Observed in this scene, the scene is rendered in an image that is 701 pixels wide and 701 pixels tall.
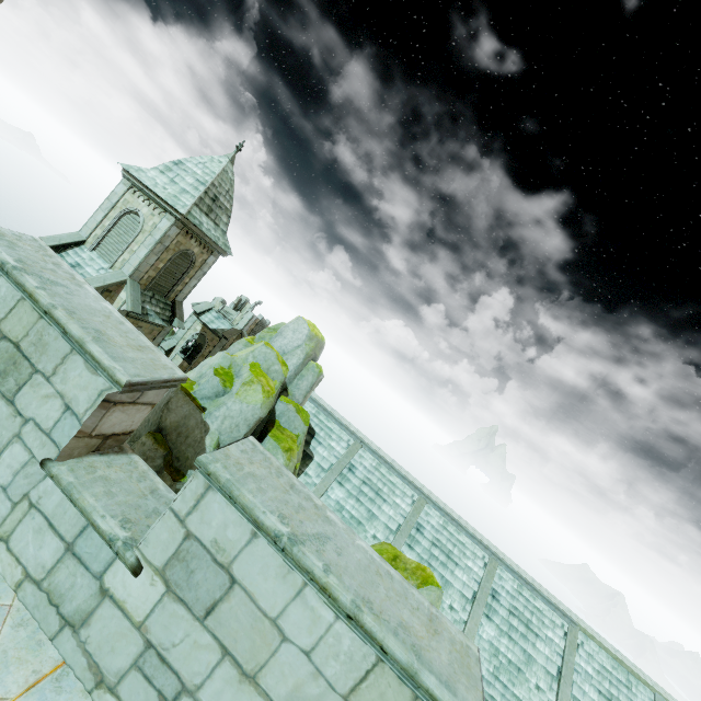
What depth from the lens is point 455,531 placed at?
24.4 m

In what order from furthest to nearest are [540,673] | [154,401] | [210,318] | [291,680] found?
[210,318] → [540,673] → [154,401] → [291,680]

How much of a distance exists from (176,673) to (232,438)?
11497mm

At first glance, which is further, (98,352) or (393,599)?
(98,352)

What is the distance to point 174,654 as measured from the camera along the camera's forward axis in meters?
2.31

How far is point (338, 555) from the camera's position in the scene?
2477 mm

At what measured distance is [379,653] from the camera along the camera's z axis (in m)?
2.17

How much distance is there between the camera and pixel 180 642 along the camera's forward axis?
2.31 metres

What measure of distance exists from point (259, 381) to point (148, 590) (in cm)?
1166

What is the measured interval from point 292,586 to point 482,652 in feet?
83.7

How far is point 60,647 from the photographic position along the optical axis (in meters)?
2.43

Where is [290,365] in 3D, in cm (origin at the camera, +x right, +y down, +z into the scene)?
(-300, 74, 1759)

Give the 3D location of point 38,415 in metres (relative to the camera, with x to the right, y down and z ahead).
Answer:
(-2.43, 0.51, 2.73)

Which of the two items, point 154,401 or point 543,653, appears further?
point 543,653

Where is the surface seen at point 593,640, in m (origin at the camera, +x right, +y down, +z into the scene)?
(15.59, 18.61, 22.52)

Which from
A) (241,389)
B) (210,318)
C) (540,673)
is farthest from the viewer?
(210,318)

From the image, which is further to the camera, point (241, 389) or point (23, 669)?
point (241, 389)

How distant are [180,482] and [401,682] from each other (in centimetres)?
1229

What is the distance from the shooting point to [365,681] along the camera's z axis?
6.93 feet

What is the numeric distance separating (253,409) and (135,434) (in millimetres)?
4957

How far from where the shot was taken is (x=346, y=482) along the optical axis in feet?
79.9

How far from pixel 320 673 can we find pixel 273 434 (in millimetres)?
12883

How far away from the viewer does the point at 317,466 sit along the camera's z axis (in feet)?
80.4
